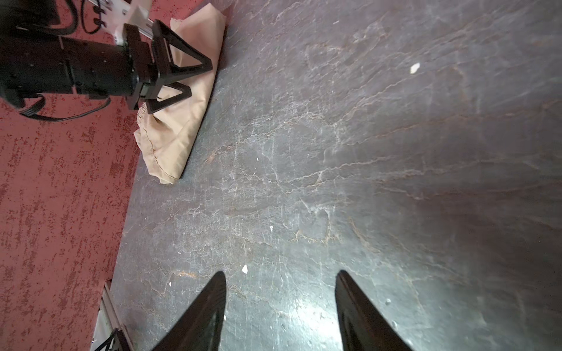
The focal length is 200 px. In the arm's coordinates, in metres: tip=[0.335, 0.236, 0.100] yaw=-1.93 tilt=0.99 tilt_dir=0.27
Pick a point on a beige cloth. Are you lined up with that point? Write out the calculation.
Beige cloth: pixel (166, 132)
Going straight down, the gripper lands at: (348, 261)
Offset right in the image ≈ -0.323 m
Offset up in the image ≈ 0.196 m
Image right, in the arm's axes = (cos(yaw), sin(yaw)) = (cos(-1.93), sin(-1.93)) = (-0.352, -0.936)
Image up, in the arm's axes = (-sin(yaw), cos(yaw)) = (0.936, -0.352)
Move = offset right · image right + offset up · image up = -0.323 · (-0.352, -0.936) + 0.196 · (0.936, -0.352) = (0.297, 0.233) m
New position = tip + move = (0.335, 0.236) + (0.297, 0.233) = (0.632, 0.469) m
Length of the move = √(0.297² + 0.233²) = 0.377 m
Lined up (within 0.02 m)? 0.377 ≥ 0.02, so no
